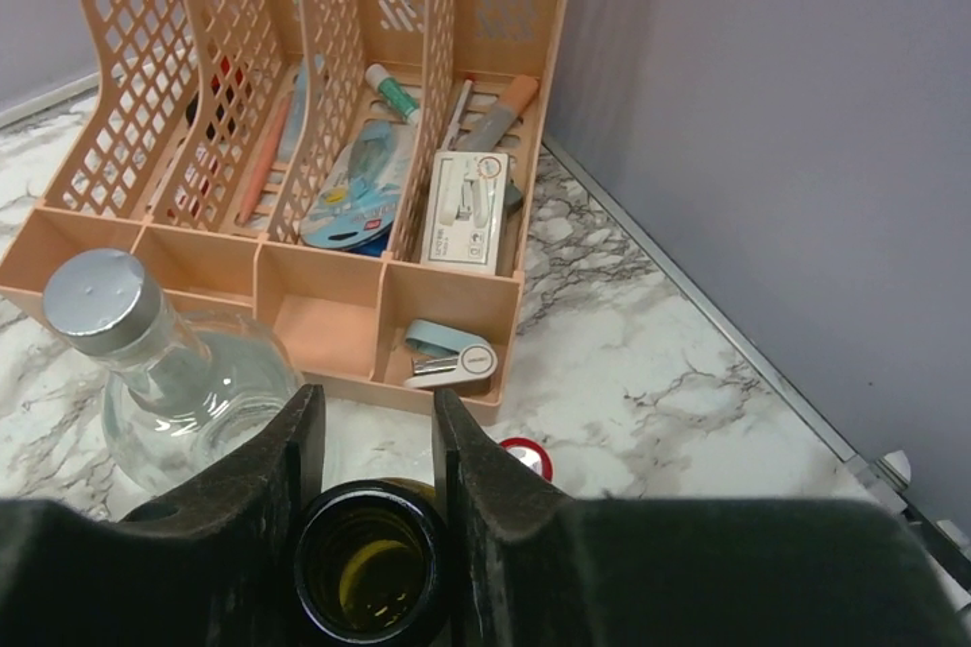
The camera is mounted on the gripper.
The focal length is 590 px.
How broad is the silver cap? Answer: 3.1 cm.
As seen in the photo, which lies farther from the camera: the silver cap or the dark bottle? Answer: The silver cap.
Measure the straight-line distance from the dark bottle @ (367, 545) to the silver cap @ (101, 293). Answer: 12.7 cm.
